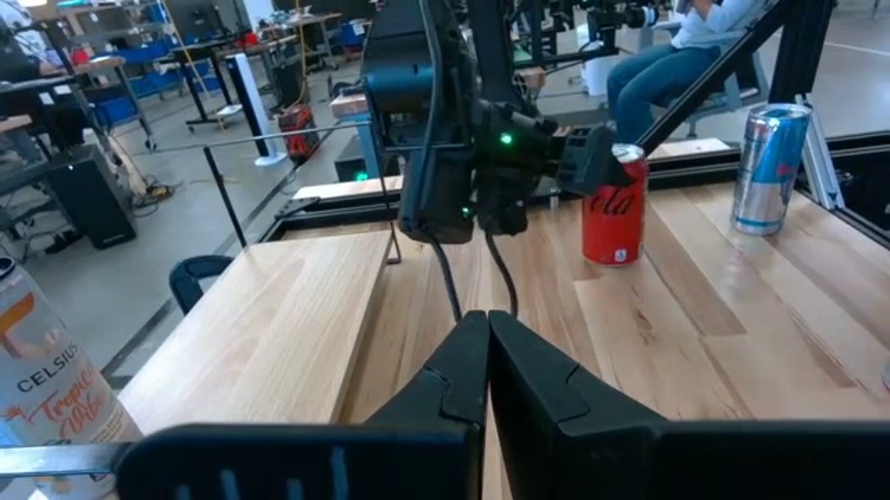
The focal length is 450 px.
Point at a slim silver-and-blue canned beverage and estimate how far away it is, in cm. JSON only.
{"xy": [776, 125], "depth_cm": 44.6}
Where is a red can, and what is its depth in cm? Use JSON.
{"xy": [613, 209], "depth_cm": 46.9}
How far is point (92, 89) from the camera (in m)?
4.176
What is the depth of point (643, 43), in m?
2.660
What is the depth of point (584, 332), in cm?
42.1
